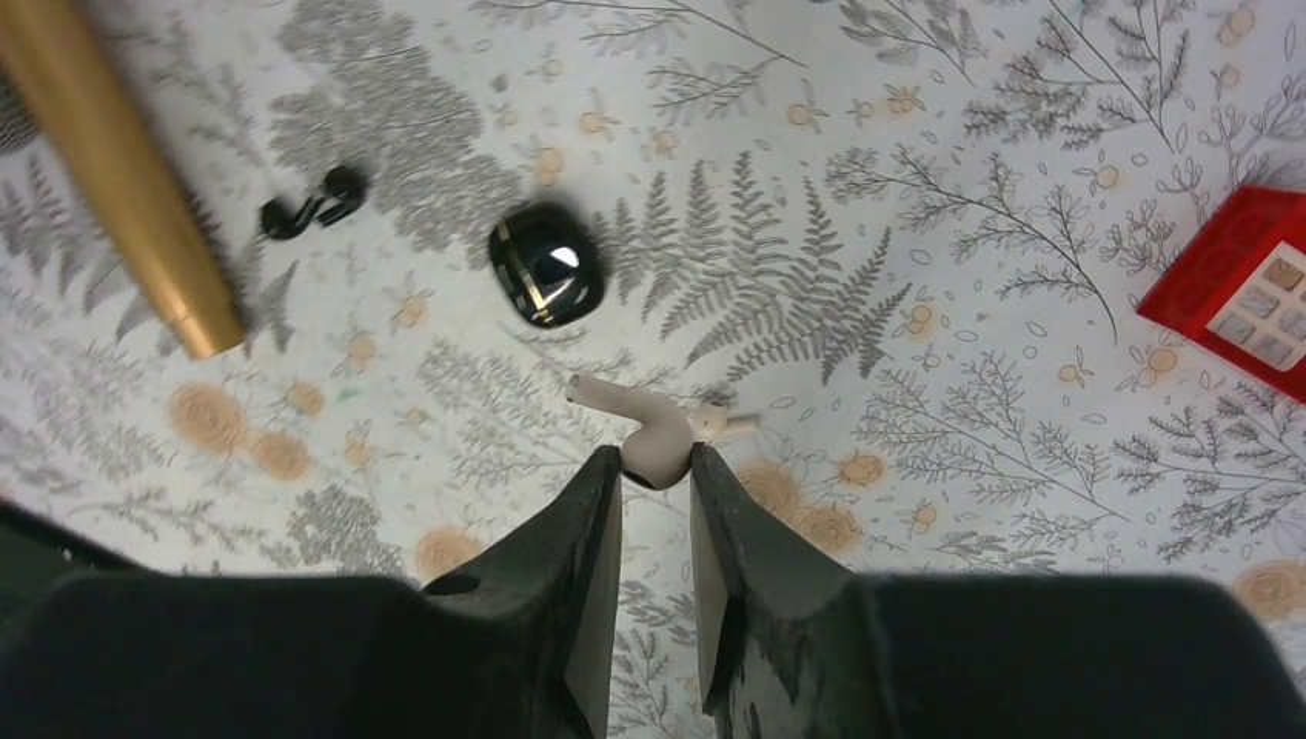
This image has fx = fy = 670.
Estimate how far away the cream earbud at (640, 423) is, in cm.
14.5
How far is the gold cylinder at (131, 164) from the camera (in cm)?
26.5
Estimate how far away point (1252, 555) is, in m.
0.345
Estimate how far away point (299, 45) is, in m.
0.279
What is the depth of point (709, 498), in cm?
10.9
